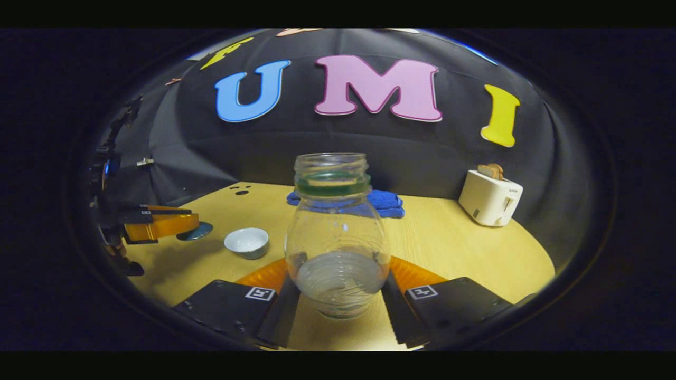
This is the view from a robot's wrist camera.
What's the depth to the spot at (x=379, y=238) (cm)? 9.2
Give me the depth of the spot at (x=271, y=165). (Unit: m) 0.575
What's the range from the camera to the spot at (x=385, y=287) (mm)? 96
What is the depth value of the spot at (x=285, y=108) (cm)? 40.7
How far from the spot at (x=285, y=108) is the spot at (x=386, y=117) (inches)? 12.7
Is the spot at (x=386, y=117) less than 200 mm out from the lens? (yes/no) no
